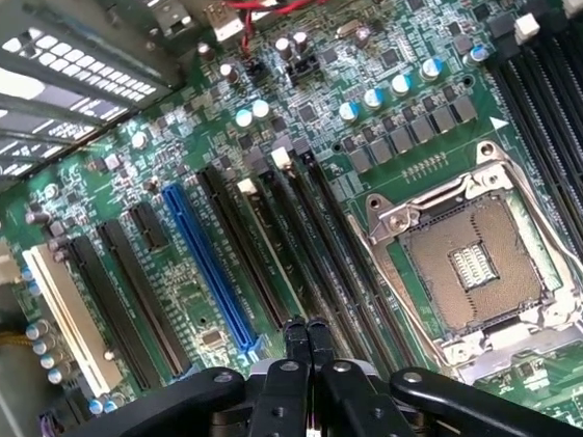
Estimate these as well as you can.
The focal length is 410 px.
How far would I have to move to get from the empty processor socket seen at x=468, y=262 to the spot at x=259, y=206 in a straight line? No need to be exact.
4 inches
Depth estimate for the empty processor socket seen at x=468, y=262, please. No need to be exact.
8 inches
does the camera sit more than 10 inches from the spot at x=507, y=46
(Y/N)
N
Tell me the distance from the viewpoint to the spot at x=517, y=121. No need to be exact.
7 inches
What's the as-the-crow-flies distance from the spot at x=176, y=89 to the spot at x=507, y=46? No need to be exact.
6 inches
